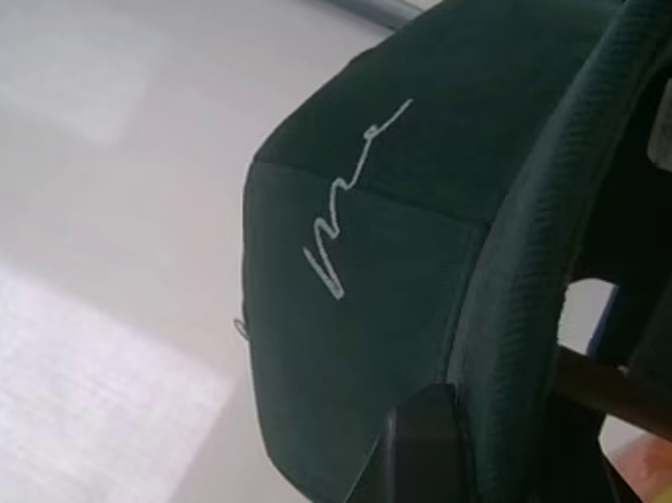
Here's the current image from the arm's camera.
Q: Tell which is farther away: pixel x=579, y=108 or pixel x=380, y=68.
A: pixel x=380, y=68
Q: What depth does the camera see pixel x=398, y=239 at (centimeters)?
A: 15.3
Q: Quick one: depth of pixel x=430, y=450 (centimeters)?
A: 7.4
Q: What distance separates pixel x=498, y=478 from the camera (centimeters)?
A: 7.0
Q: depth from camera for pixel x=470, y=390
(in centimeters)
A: 8.1
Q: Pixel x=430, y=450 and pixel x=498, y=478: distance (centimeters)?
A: 0.7
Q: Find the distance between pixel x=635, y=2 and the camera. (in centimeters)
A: 7.7
